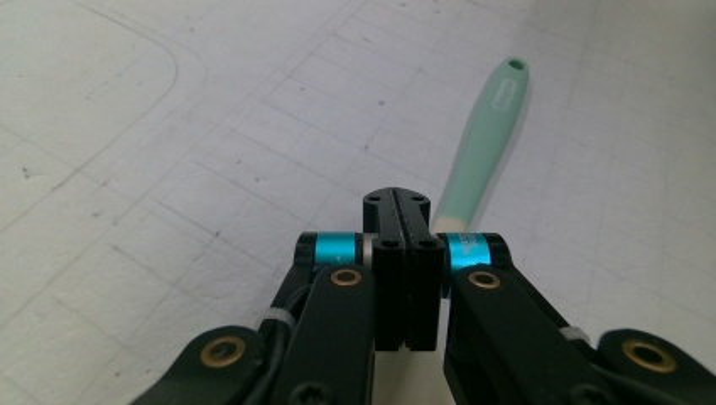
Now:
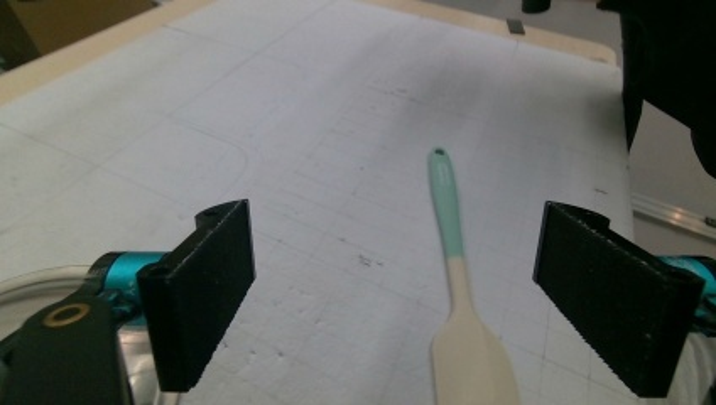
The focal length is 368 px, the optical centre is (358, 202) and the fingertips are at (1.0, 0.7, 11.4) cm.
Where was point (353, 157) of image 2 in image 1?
[369, 82]
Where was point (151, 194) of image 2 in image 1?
out of view
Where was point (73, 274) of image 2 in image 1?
out of view
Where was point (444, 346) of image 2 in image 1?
out of view
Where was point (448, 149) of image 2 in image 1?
[528, 62]
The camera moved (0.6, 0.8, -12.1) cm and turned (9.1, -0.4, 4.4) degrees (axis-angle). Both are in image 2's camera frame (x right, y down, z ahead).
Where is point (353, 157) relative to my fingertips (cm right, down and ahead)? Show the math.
In image 1: (369, 82)
Lens distortion: small
Corrected for the turn = (369, 82) rotated by (-9.1, 0.4, -4.4) degrees = (364, 143)
Disparity in y = 143 - 157 = -14 px
Pixels from centre = 143 - 202 = -59 px
Depth = (focal length * move down - pixels from centre * move ahead) / disparity = (368 * 0.8 - (-59) * (-12.1)) / (-14) = (294.4 - 713.9) / (-14) = -419.5 / (-14) = 30.0 cm
Right of the camera = (x - centre x) * depth / focal length = (353 - 358) * 30.0 / 368 = -0.4 cm
Down from the camera = (y - centre y) * depth / focal length = (157 - 202) * 30.0 / 368 = -3.7 cm
From the fingertips = (right, down, depth) - fingertips = (-0.4, -3.7, 30.0) - (1.0, 0.7, 11.4) = (-1.4, -4.4, 18.6) cm
If I closed now, would that point be between the fingertips? no
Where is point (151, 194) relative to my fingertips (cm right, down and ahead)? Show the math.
In image 1: out of view, so can't triangulate
Depth ~ 25.7 cm
Right of the camera ~ -14.6 cm
Down from the camera ~ -0.5 cm
From the fingertips = (right, down, depth) - fingertips = (-14.6, -0.5, 25.7) - (1.0, 0.7, 11.4) = (-15.6, -1.2, 14.3) cm
If I closed now, would that point be between the fingertips? no
